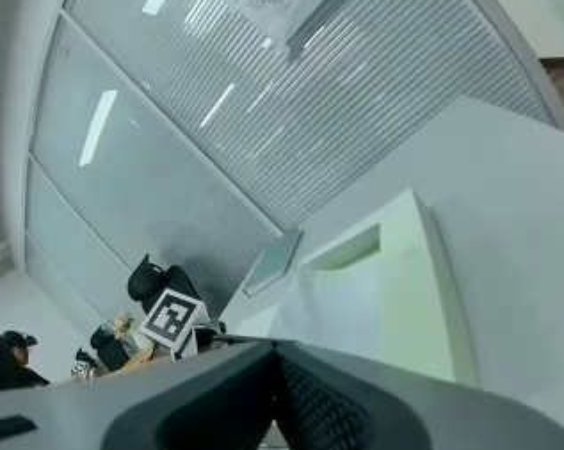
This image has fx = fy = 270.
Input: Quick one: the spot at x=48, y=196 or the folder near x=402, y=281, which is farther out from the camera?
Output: spot at x=48, y=196
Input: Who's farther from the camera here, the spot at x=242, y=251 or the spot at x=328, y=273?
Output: spot at x=242, y=251
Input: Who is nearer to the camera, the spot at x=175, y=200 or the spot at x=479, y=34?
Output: spot at x=479, y=34
